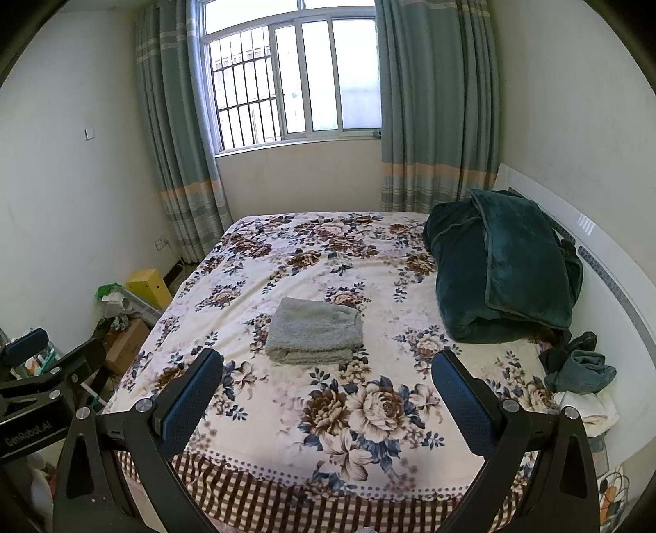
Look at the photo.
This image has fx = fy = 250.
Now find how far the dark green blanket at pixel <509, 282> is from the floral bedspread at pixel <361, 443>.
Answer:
approx. 65.8 cm
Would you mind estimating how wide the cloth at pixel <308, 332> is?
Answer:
approx. 31.5 cm
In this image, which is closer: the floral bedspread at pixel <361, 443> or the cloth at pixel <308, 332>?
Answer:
the floral bedspread
